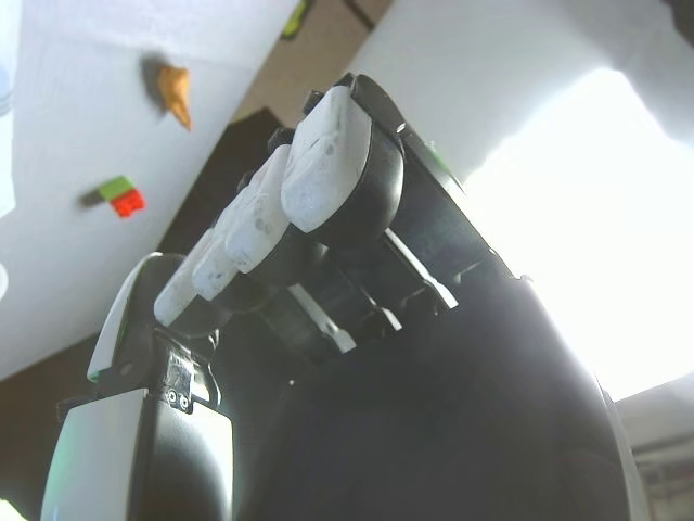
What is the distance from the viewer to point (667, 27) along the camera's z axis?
0.403m

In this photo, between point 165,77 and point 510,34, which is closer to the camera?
point 165,77

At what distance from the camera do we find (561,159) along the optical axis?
0.516m

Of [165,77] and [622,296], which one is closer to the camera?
[165,77]

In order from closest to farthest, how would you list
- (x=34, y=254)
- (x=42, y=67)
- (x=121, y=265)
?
(x=42, y=67), (x=34, y=254), (x=121, y=265)

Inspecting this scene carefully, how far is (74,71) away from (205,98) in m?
0.149

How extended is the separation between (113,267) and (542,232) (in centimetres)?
68.5

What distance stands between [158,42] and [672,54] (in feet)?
1.839

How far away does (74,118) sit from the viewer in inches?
11.84

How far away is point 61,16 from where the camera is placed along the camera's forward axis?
0.234 metres

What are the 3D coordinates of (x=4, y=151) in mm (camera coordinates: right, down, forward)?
(-289, -99, 272)

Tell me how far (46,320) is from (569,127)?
80.3 cm

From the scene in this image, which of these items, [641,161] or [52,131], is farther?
[641,161]

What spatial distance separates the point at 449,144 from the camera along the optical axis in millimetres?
544

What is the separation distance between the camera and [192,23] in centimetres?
31.6

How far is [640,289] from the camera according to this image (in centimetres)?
59.5

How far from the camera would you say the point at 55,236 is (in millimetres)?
396

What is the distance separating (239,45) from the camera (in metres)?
0.380

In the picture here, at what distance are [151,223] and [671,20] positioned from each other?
72.6 cm

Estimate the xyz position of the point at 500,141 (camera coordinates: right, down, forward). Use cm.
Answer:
(19.0, -20.0, 52.6)

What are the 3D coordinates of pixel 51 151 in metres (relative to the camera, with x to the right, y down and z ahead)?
(-0.282, -0.111, 0.308)

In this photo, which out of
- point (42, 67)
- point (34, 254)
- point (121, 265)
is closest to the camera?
point (42, 67)

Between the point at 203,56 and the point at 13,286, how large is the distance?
342 mm
